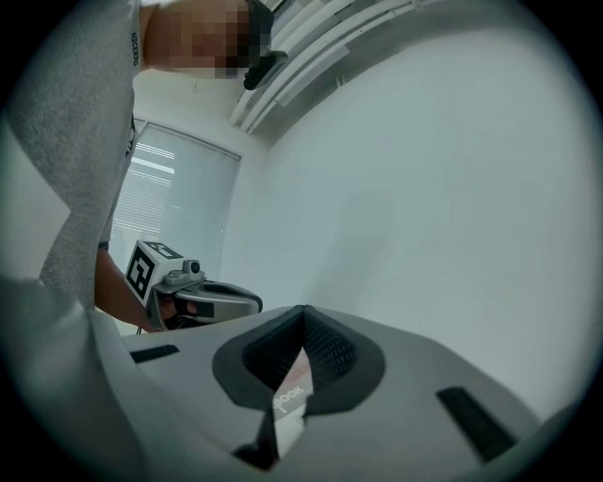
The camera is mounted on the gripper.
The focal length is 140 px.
Prompt: Now find how far pixel x=392, y=192 is from pixel x=361, y=298. (Unit: mm) Answer in JSON.
Response: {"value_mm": 443}

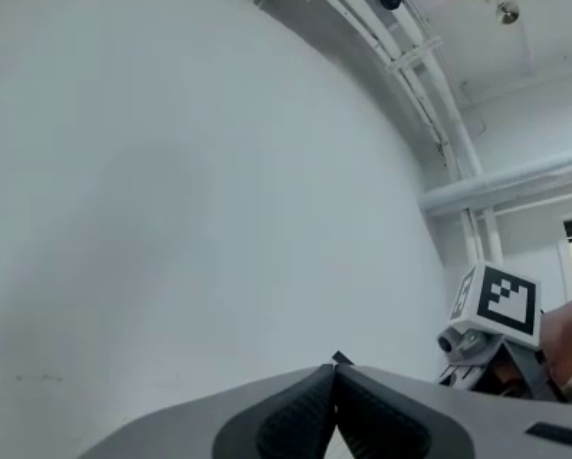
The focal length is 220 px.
Prompt: Now find how far pixel x=380, y=65 is from pixel x=515, y=167. (Unit: mm) Answer in JSON.
Response: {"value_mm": 1612}

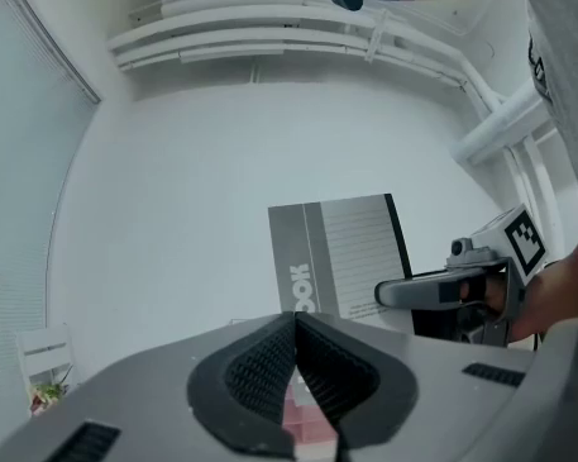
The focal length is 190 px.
Prompt: Now find how far pixel x=134, y=143 is from pixel x=362, y=160. (Unit: mm) Answer in JSON.
Response: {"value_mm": 1658}

